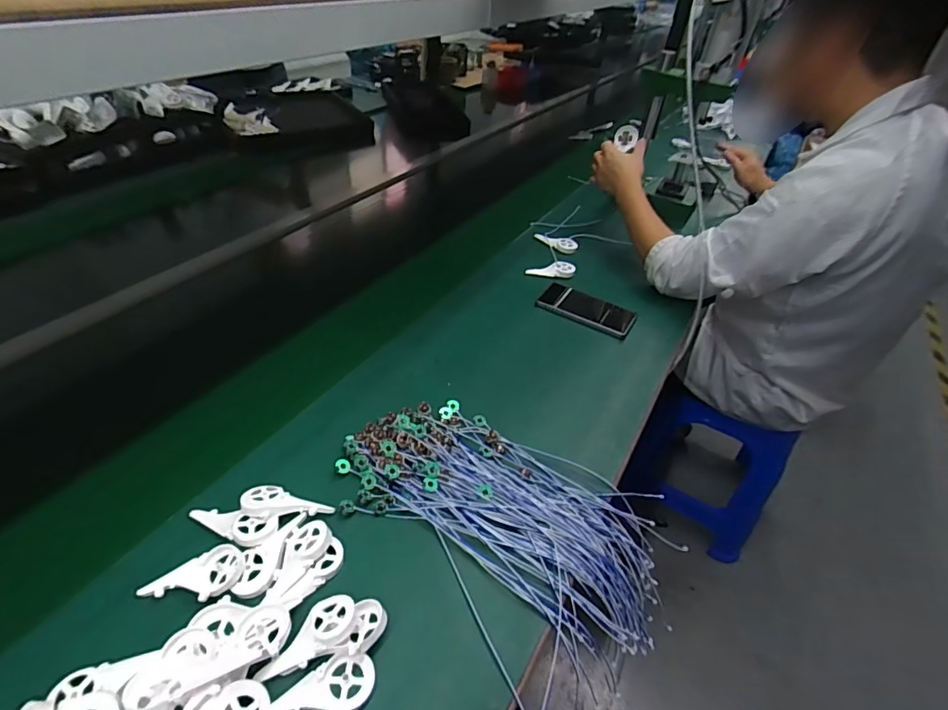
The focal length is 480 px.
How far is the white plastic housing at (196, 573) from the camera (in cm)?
45.8
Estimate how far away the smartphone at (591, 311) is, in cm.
84.2
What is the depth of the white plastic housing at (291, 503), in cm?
51.9
